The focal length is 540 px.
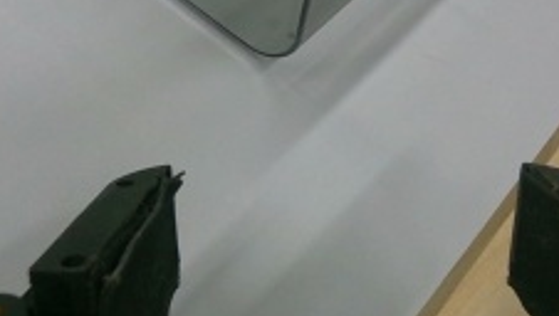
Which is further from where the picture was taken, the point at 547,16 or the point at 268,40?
the point at 547,16

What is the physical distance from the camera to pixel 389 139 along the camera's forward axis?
0.145 m

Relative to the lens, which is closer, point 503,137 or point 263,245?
point 263,245

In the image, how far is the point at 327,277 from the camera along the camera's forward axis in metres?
0.126

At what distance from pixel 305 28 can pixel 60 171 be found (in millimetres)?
70

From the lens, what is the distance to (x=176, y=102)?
14.4cm

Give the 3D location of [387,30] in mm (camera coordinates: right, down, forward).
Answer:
(33, -39, 163)

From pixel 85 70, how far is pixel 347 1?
0.074 meters

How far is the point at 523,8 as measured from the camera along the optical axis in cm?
17.4

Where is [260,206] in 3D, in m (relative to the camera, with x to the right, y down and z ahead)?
(-0.004, 0.012, 0.132)

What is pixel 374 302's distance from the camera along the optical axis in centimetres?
12.4

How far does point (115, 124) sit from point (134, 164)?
0.013m

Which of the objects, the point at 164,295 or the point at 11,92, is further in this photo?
the point at 11,92

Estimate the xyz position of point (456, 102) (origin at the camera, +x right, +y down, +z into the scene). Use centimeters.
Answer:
(5.1, -1.6, 15.4)

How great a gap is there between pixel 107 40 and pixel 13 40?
24 mm

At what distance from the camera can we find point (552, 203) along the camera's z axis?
75mm

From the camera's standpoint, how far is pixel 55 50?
5.79 inches

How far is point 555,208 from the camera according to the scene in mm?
74

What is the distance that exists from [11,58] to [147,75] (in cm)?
3.5

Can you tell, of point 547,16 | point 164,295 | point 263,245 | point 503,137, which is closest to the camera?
point 164,295

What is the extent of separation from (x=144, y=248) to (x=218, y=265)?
0.045 metres

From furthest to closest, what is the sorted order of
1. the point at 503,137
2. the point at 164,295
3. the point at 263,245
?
the point at 503,137, the point at 263,245, the point at 164,295

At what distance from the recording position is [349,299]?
0.124 meters
